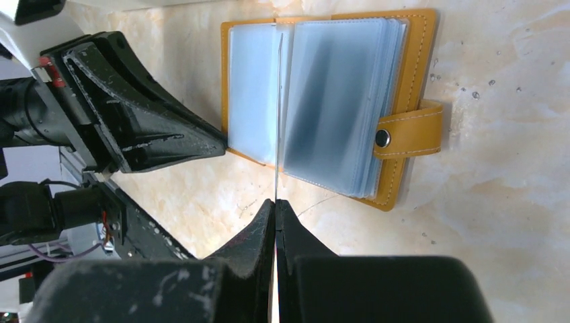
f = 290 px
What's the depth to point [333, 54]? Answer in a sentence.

The camera is separated from point [333, 54] by 161 mm.

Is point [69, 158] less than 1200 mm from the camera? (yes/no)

Yes.

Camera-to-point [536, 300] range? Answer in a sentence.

Point [536, 300] appears at a camera distance of 126 mm.

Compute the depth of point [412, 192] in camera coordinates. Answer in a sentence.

The camera's distance to point [412, 192] comes out to 156 mm.

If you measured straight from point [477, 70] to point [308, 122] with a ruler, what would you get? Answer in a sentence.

The 3D distance between point [477, 70] and point [308, 122] comes to 89 mm.

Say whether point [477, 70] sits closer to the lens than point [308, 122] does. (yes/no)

Yes.

